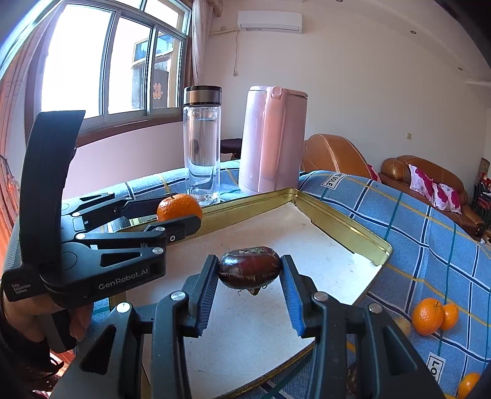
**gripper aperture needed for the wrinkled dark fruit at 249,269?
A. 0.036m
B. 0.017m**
A

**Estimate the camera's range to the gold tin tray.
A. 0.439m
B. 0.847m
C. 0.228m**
C

